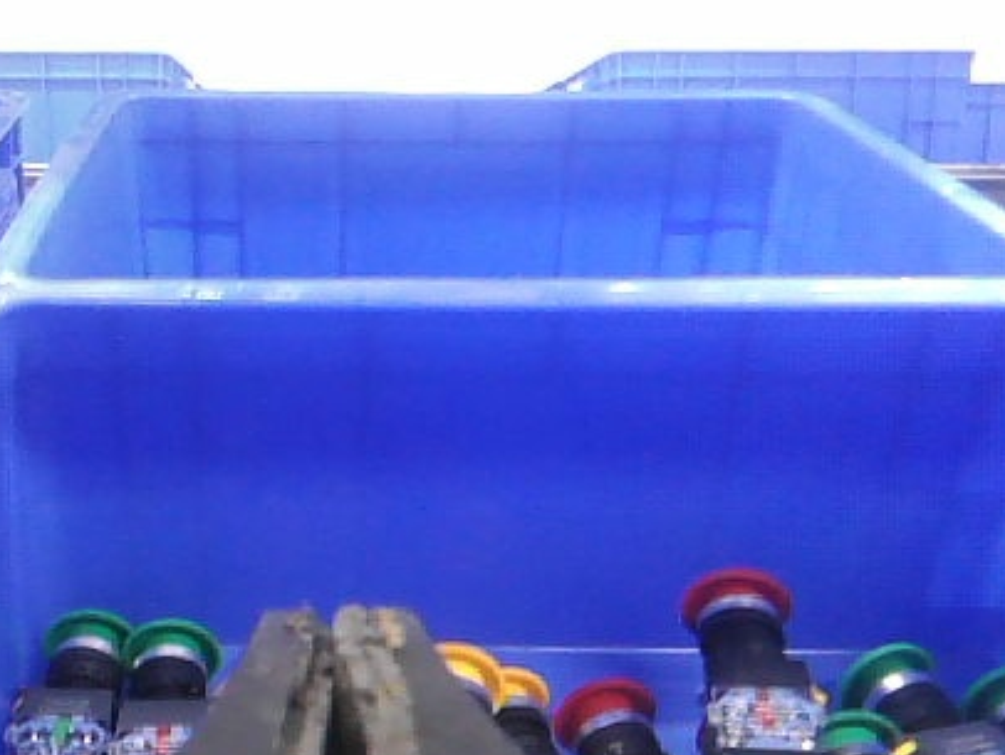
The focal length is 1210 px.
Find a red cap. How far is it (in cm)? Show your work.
Position in the image: (610, 694)
Opposite edges: (554, 723), (650, 691)
Size in pixels = sqrt((650 - 554)^2 + (723 - 691)^2) = 101 px
True size ≈ 3.8 cm
Distance = focal length * true size / size in pixels = 1210 * 3.8 / 101 = 45.5 cm
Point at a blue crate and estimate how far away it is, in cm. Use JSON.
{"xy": [186, 186], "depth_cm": 74.1}
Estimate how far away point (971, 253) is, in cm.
54.2
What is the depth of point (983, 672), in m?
0.50
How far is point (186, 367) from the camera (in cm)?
45.1
